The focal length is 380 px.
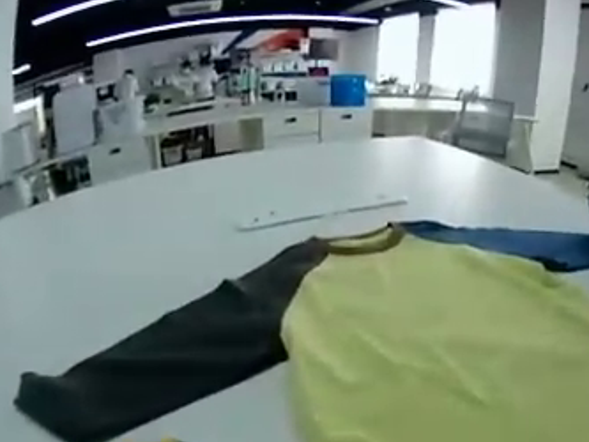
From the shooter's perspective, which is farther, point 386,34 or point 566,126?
point 386,34

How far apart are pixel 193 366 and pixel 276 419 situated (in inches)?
3.81

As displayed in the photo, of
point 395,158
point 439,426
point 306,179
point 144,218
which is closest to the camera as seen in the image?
point 439,426

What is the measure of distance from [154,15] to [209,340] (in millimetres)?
7176

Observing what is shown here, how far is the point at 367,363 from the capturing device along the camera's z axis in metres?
0.283

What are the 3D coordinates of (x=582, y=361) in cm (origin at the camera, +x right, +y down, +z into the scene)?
(25.2, 12.0, 24.0)

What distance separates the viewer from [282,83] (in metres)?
5.583

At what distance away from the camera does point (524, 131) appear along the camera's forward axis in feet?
11.129

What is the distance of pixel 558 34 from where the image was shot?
3.407m

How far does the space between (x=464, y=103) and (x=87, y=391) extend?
329.7 cm

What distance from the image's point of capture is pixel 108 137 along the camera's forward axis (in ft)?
7.136

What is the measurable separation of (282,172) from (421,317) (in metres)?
0.602

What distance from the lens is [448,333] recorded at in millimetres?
305

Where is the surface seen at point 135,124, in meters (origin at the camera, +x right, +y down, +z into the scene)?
(-1.053, -0.642, 2.209)

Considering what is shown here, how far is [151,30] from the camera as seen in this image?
19.620 ft

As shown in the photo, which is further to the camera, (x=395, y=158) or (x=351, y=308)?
(x=395, y=158)

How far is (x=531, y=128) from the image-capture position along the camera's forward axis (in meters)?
3.546

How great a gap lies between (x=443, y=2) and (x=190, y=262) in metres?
6.777

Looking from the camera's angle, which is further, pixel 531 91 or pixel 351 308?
pixel 531 91

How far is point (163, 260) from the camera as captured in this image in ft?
1.655

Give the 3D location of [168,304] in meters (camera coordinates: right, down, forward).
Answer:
(-0.146, 0.087, 0.401)

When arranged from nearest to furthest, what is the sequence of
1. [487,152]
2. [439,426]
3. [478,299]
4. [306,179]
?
1. [439,426]
2. [478,299]
3. [306,179]
4. [487,152]

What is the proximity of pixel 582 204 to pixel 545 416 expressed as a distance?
654mm
